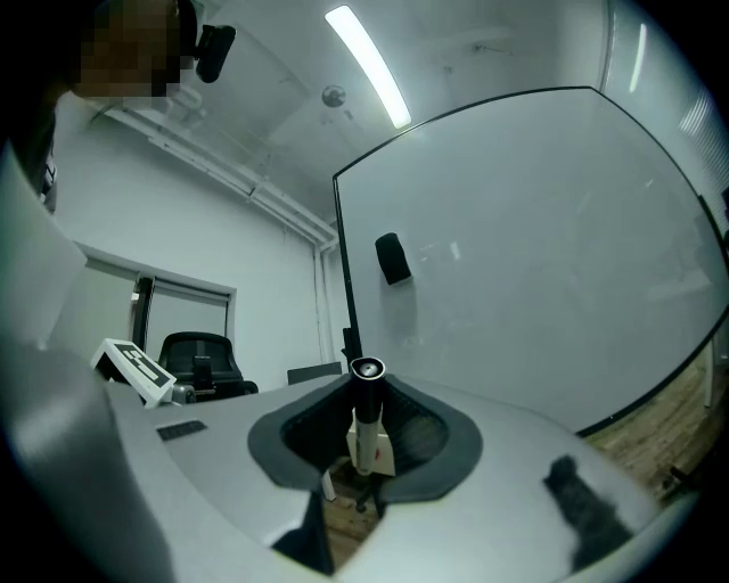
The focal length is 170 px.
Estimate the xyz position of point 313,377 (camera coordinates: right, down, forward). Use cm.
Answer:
(-58.7, 94.9, 173.3)

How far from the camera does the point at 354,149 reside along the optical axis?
6.809 ft

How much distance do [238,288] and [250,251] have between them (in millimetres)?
479

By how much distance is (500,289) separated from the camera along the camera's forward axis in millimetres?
257

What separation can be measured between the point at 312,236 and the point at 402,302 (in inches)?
100.33

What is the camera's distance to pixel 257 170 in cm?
183.1

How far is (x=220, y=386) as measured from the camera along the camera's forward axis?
1.637ft

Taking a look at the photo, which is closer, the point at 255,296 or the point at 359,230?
the point at 359,230

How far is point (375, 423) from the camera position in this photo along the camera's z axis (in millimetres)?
97

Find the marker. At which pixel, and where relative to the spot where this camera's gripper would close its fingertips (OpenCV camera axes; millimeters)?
(366, 424), offset (6, 35, -9)

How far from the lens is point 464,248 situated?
30.4 centimetres

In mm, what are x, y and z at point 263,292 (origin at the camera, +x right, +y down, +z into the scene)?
(-1120, 8, 1700)

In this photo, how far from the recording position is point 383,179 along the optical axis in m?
0.450

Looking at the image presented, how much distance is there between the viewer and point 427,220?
35.4 cm

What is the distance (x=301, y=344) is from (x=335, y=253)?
1.561m

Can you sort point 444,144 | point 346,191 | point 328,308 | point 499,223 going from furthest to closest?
point 328,308
point 346,191
point 444,144
point 499,223

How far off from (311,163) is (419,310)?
280.6 cm

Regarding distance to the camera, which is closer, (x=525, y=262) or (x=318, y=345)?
(x=525, y=262)
